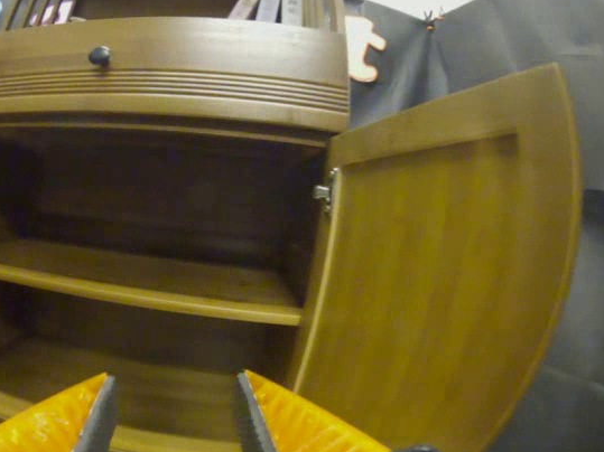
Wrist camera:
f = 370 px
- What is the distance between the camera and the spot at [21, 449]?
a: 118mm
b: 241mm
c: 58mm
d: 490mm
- c
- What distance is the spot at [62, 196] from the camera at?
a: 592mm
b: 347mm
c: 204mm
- a
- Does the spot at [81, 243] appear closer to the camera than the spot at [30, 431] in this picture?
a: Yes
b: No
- b
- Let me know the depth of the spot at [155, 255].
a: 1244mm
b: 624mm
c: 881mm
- b
